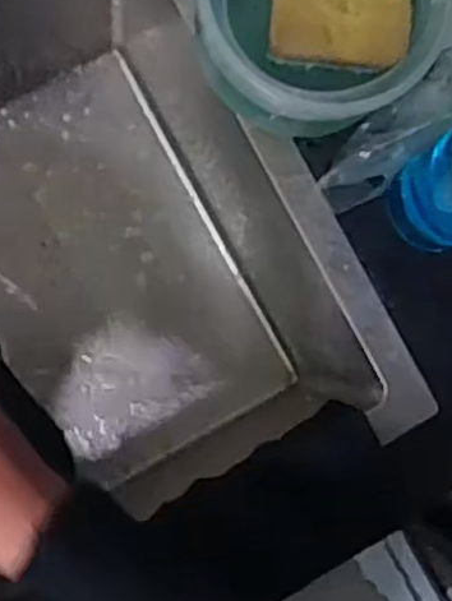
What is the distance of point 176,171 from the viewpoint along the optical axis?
69.8 cm

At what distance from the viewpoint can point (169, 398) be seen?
27.72 inches

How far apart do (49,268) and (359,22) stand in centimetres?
35.4

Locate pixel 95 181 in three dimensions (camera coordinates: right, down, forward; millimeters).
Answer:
(-111, -101, 703)

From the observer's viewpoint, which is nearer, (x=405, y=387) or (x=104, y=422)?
(x=405, y=387)

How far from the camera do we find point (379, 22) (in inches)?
18.13

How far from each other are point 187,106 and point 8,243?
0.631ft

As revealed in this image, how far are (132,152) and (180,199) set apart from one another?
0.06 meters

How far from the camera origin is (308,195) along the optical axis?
516 millimetres

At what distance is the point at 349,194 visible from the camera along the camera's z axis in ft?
1.68

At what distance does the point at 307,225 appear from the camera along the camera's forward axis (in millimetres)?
517

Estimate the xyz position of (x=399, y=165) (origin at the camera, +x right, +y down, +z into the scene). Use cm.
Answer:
(10.6, -8.3, 50.7)

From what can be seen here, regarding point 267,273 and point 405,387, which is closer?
point 405,387

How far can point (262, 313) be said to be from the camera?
70.3 cm

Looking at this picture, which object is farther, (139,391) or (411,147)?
(139,391)

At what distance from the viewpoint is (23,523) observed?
35.8 cm

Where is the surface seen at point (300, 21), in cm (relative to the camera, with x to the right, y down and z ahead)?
(4.1, -15.3, 45.6)

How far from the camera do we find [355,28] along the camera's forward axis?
1.509 ft

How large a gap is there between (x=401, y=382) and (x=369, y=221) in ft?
0.34

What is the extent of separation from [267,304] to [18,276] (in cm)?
21.3

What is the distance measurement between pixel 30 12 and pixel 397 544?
1.16m
